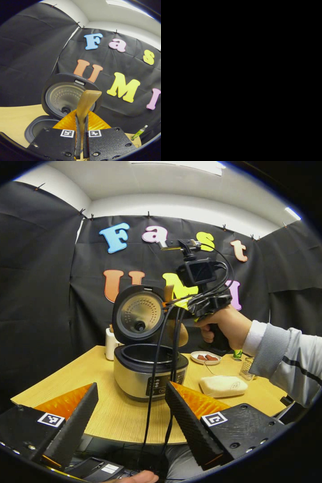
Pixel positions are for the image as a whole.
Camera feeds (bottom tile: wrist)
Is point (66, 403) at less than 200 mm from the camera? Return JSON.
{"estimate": true}
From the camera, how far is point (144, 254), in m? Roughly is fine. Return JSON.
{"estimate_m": 1.08}
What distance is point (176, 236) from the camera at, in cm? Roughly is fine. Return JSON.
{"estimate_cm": 109}
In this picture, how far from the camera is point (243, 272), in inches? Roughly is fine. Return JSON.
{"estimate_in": 42}
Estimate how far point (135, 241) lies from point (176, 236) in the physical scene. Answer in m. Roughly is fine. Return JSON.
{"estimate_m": 0.38}
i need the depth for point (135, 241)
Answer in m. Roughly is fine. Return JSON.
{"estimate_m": 1.06}
